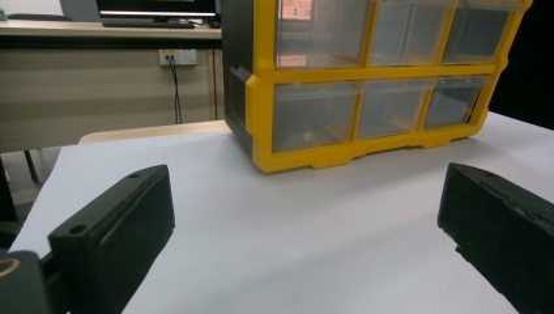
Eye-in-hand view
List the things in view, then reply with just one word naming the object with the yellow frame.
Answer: Organizer
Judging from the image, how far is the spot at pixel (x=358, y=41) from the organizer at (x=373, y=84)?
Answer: About 2.1 inches.
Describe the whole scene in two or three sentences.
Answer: Two dark gripper fingers reach in from the left and right over a mostly empty white surface. Behind them stands a yellow and black unit with clear-fronted drawers. In the background there is another desk with a screen on it, and cables hang from a socket.
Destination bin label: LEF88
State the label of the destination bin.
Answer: The destination bin is labelled LEF88.
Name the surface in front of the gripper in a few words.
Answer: A smooth white tabletop
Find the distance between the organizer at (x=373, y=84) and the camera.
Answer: About 13.3 inches.
